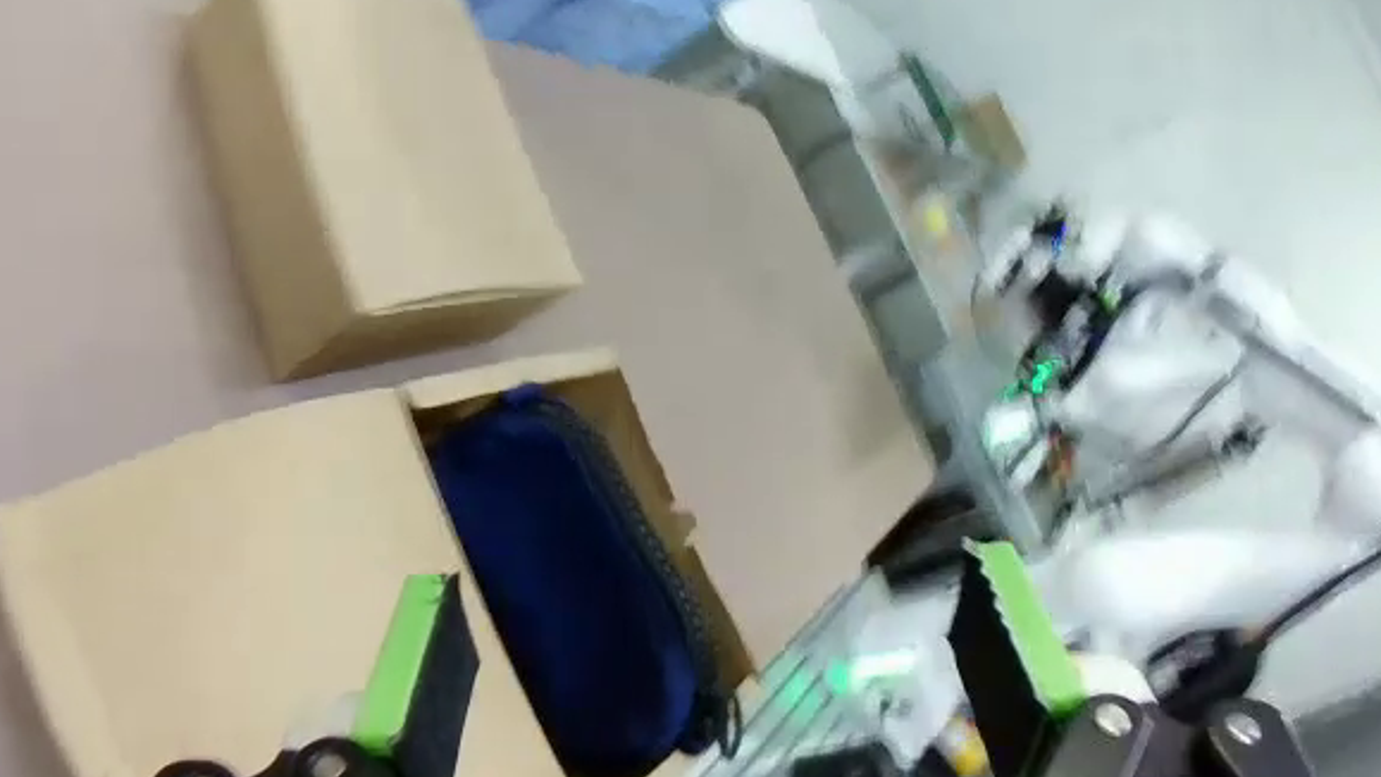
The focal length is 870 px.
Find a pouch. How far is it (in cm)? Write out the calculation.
Pixel: (564, 573)
Edge pixels: (497, 401), (662, 761)
Size in pixels = √((662 - 497)² + (761 - 401)²) = 396 px
Actual size ≈ 21.1 cm
Distance from the camera = focal length · actual size / size in pixels = 870 · 21.1 / 396 = 46.4 cm
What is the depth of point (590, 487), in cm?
43.8
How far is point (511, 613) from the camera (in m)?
0.45
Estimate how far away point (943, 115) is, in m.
2.03
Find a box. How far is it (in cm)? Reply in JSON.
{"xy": [220, 587], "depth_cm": 29.3}
